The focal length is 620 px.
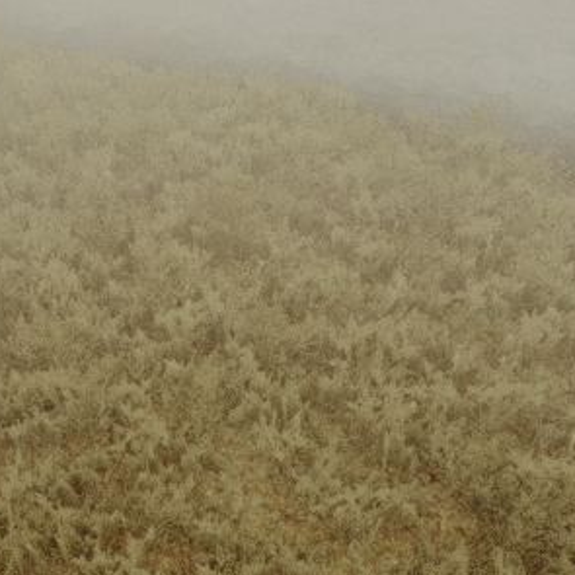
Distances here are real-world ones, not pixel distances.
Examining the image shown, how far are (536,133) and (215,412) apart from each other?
7387 mm

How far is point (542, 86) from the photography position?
1198 centimetres

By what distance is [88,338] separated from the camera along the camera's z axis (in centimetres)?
506

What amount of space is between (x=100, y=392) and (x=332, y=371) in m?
2.14

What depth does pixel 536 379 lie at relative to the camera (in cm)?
541

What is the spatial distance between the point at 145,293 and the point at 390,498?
115 inches

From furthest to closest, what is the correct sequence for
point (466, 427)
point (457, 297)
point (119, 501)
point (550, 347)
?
1. point (457, 297)
2. point (550, 347)
3. point (466, 427)
4. point (119, 501)

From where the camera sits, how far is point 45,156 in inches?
312

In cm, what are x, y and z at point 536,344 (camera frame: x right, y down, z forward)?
(207, 55, 591)

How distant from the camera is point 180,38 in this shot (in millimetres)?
13024

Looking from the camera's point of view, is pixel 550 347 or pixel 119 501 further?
pixel 550 347

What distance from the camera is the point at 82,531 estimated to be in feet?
12.9

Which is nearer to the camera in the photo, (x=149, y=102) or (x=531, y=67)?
(x=149, y=102)

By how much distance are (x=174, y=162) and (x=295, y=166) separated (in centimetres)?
146

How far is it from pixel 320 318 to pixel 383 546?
6.35 ft

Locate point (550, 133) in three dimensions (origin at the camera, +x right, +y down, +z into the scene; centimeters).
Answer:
(358, -204, 1040)

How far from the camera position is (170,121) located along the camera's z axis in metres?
8.73

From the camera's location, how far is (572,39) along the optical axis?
1416 centimetres

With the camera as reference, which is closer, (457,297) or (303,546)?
(303,546)

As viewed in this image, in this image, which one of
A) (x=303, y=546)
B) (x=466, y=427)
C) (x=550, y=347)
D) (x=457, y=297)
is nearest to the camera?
(x=303, y=546)

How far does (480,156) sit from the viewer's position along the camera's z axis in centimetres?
883

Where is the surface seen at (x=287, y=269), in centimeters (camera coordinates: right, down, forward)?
(-4, -13, 626)

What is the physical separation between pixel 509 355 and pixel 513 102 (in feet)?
21.9
